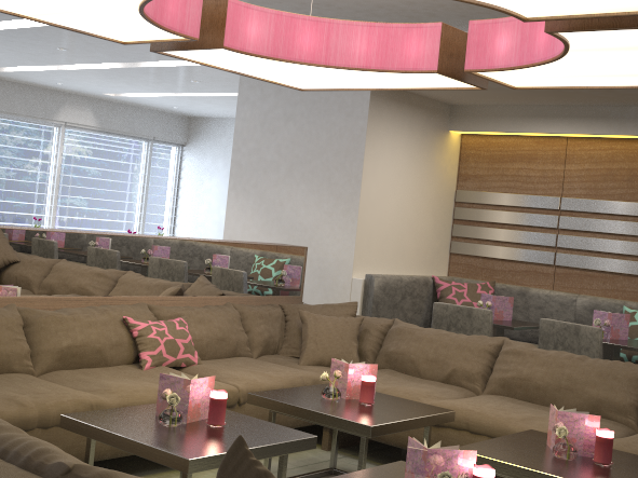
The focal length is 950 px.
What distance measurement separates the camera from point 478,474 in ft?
9.16

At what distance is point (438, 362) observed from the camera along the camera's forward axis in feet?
16.9

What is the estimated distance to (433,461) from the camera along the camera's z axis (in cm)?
282

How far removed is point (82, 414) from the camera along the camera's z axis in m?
3.43

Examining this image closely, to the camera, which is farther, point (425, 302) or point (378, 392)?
point (425, 302)

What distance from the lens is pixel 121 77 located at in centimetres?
1017

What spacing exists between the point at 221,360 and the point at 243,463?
334 centimetres

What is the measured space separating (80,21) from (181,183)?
34.1ft

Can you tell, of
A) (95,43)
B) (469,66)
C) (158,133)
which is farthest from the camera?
(158,133)

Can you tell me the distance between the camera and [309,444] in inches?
137

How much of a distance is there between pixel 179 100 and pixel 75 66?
2.25 m

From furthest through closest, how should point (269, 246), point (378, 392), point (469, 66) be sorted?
point (269, 246) → point (378, 392) → point (469, 66)

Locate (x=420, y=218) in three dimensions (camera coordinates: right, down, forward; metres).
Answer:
(0.76, -0.16, 7.24)

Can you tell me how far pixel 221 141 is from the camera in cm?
1368

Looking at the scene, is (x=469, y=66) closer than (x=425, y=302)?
Yes

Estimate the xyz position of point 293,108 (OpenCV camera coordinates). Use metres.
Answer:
(-0.19, -0.96, 7.00)

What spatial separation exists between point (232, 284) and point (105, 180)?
7981mm

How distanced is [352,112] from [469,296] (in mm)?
1585

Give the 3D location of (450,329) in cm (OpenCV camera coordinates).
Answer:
(80, 55, 590)

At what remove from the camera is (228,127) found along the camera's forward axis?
13.6m

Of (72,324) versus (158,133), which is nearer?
(72,324)

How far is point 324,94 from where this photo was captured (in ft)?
22.4

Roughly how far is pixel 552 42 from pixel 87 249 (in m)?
2.47
